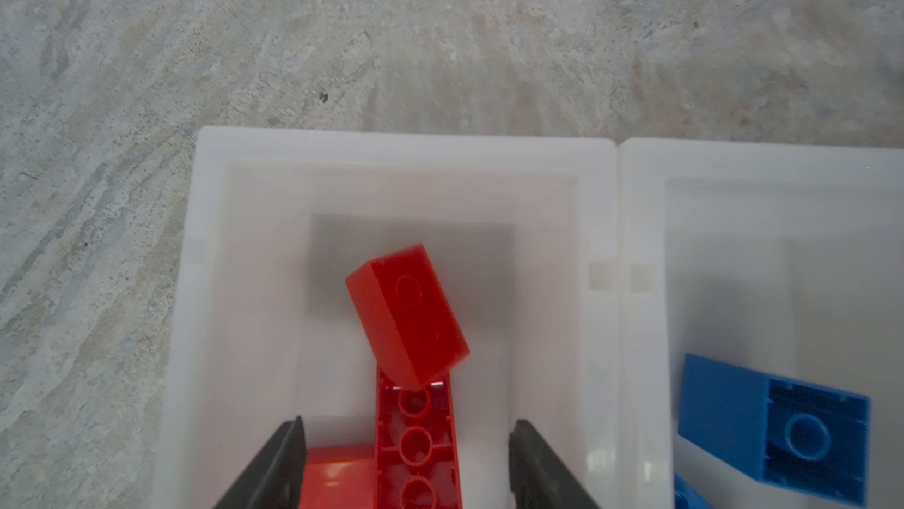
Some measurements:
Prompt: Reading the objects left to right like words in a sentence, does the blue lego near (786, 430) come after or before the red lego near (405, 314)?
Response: after

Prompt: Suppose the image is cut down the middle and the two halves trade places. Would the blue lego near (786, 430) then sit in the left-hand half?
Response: yes

